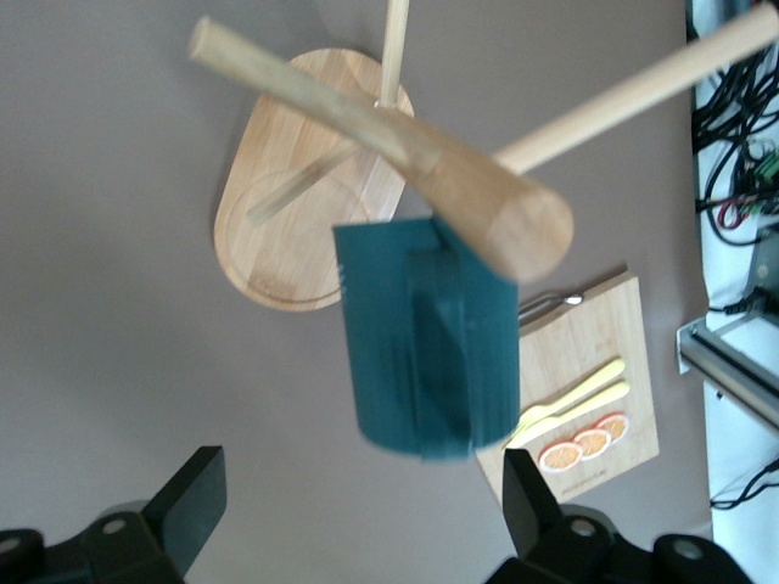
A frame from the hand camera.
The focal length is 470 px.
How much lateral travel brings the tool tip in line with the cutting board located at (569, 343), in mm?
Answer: 205 mm right
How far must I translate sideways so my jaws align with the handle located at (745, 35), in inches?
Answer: 4.3 in right
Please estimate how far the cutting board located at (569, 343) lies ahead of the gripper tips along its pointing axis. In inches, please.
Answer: About 14.2 in
